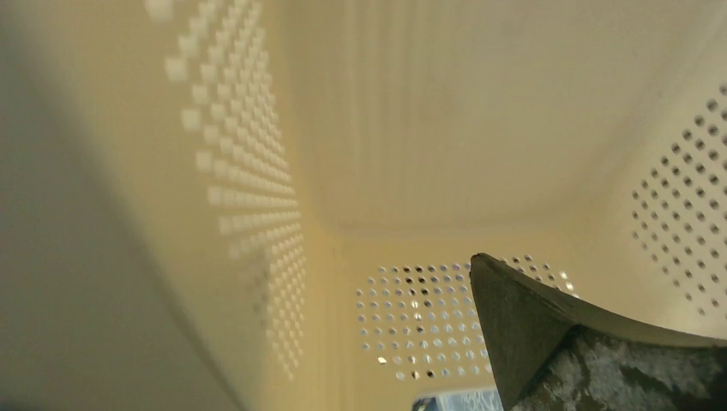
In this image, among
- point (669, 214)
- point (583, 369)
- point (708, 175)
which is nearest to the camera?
point (583, 369)

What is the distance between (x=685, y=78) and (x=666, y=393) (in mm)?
260

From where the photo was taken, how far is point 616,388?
0.061 meters

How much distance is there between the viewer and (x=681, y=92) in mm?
235

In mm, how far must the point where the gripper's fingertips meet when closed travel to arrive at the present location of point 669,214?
231

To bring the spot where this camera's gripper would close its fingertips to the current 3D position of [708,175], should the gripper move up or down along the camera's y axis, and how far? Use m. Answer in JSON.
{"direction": "up", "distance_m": 0.039}

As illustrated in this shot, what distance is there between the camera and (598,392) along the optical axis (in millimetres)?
66

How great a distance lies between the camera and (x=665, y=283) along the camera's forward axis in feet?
0.847

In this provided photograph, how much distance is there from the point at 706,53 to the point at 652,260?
13.9 centimetres

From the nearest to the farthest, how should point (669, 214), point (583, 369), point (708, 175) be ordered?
point (583, 369) < point (708, 175) < point (669, 214)

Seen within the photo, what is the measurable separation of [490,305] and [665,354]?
0.073m

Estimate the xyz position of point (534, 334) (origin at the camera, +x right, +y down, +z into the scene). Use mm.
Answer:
(41, 31, 91)

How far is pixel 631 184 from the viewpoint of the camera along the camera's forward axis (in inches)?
10.98

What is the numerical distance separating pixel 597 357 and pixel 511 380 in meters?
0.046

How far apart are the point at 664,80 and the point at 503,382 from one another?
247 millimetres

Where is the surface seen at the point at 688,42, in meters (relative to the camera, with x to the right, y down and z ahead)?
(0.198, -0.103, 0.226)

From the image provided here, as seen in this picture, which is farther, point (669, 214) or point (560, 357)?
point (669, 214)

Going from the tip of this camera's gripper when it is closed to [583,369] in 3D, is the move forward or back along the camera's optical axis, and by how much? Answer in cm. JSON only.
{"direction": "back", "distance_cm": 7.9}

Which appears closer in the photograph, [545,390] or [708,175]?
[545,390]

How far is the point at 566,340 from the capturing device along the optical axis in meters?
0.077

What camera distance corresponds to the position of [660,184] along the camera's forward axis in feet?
0.836

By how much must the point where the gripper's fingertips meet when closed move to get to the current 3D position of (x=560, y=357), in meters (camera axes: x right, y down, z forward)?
(0.042, 0.014, -0.070)

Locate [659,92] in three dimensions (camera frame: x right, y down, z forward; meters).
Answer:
(0.198, -0.080, 0.248)

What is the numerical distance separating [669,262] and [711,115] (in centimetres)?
9.9

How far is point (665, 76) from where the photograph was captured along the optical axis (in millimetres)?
242

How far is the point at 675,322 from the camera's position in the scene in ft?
0.835
